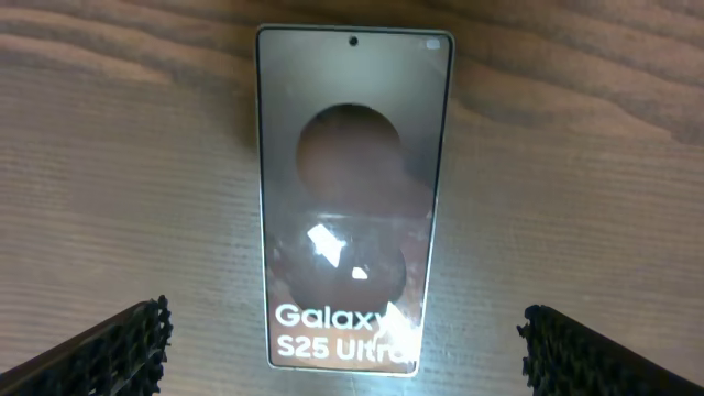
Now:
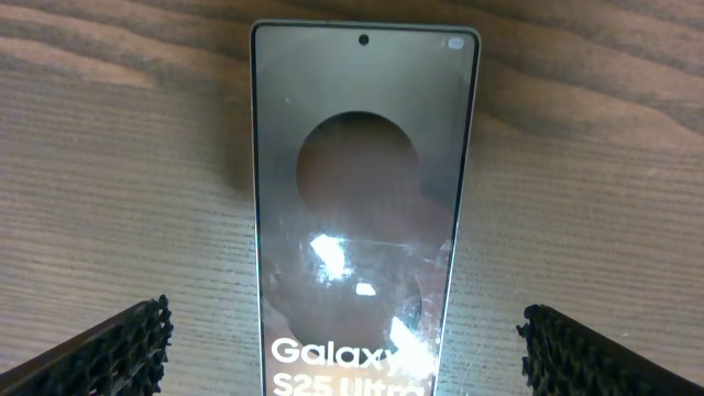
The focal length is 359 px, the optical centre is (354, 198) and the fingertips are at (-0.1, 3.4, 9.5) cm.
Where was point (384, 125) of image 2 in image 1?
[373, 116]
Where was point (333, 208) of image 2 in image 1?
[329, 188]
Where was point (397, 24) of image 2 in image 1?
[383, 28]
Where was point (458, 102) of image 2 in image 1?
[435, 96]
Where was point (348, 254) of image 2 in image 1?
[342, 229]
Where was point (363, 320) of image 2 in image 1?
[355, 287]
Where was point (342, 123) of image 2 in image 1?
[336, 113]
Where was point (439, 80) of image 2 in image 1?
[419, 77]
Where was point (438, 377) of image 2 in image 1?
[422, 339]
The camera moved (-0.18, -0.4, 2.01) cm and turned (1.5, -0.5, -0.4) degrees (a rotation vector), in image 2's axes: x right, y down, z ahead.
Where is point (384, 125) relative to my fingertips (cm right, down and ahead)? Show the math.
Match in image 1: (373, 116)
Lens distortion: small
With the camera's turn undone = (373, 116) rotated by (-1.5, 0.5, 0.4) degrees = (377, 126)
Parallax in x = 377 - 384 = -7 px, too small to triangulate
Depth ≈ 12.5 cm
Right of the camera = (x - centre x) · depth / focal length = (384 - 354) · 12.5 / 359 = 1.0 cm
Down from the camera = (y - centre y) · depth / focal length = (125 - 198) · 12.5 / 359 = -2.5 cm
Offset = (right, down, depth) - fingertips = (1.0, -2.5, 12.5) - (-0.1, 3.4, 9.5) = (1.1, -5.9, 3.0) cm
If I closed now, would that point be between the fingertips? no
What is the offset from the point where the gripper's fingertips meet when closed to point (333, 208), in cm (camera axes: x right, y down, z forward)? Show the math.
Match in image 1: (329, 188)
Lens distortion: small
With the camera's turn undone = (329, 188) rotated by (-1.5, 0.5, 0.4) degrees = (332, 197)
Parallax in y = 197 - 208 = -11 px
Pixels from centre = 197 - 198 = -1 px
Depth = (focal length · move down - pixels from centre · move ahead) / parallax = (359 · (-0.4) - (-1) · 2.01) / (-11) = (-143.6 - (-2.01)) / (-11) = -141.59 / (-11) = 12.9 cm
Right of the camera = (x - centre x) · depth / focal length = (333 - 354) · 12.9 / 359 = -0.8 cm
Down from the camera = (y - centre y) · depth / focal length = (208 - 198) · 12.9 / 359 = 0.4 cm
Offset = (right, down, depth) - fingertips = (-0.8, 0.4, 12.9) - (-0.1, 3.4, 9.5) = (-0.7, -3.0, 3.4) cm
If I closed now, would that point be between the fingertips? no
